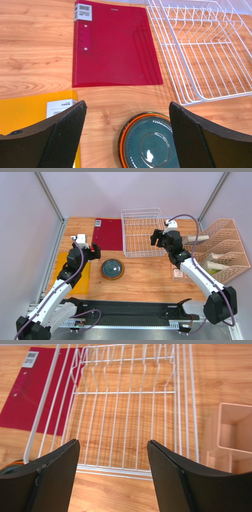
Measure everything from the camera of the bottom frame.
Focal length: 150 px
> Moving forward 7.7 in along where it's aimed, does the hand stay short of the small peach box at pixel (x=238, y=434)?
nope
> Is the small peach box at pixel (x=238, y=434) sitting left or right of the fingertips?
right
